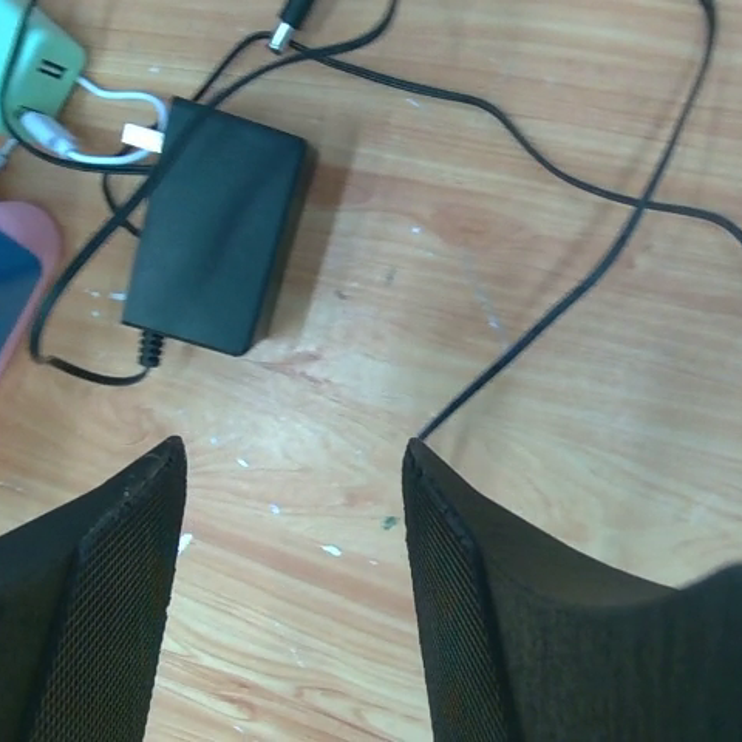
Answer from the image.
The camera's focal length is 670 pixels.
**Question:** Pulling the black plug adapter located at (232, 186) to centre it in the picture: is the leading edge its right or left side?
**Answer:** right

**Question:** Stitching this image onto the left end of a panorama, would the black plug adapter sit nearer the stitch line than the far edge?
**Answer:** no

